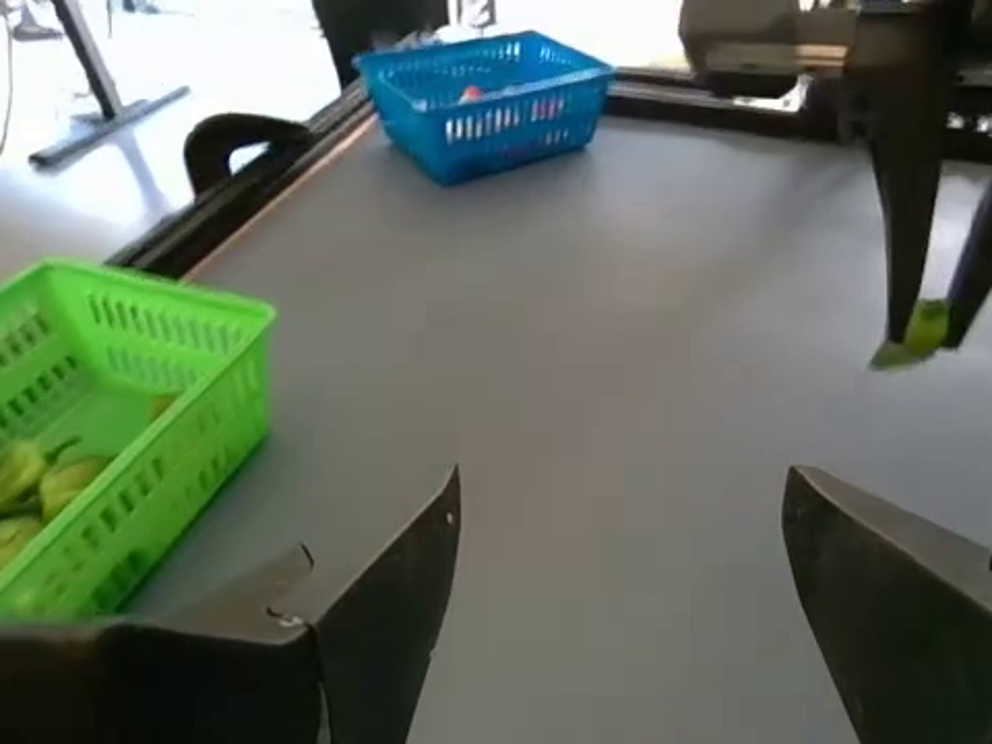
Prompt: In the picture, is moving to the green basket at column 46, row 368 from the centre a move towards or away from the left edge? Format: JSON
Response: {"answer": "towards"}

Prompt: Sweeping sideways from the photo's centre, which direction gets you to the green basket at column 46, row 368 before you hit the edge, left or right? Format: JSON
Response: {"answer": "left"}

